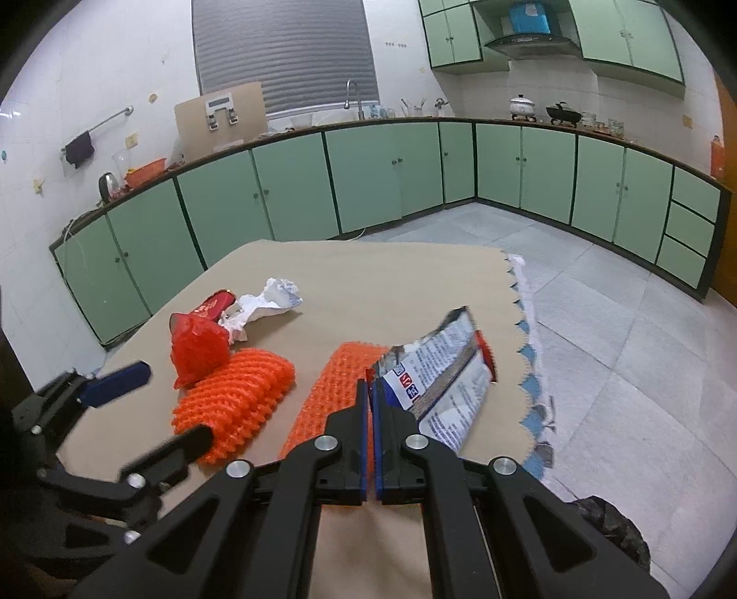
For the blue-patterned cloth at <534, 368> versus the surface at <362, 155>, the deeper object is the surface at <362, 155>.
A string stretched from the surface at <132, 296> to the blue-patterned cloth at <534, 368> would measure 1.81 meters.
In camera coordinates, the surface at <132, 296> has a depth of 1.21 meters.
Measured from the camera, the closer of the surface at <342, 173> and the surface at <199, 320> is the surface at <199, 320>.
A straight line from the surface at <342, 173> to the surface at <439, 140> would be 0.88 meters long.
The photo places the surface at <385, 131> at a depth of 1.58 meters.
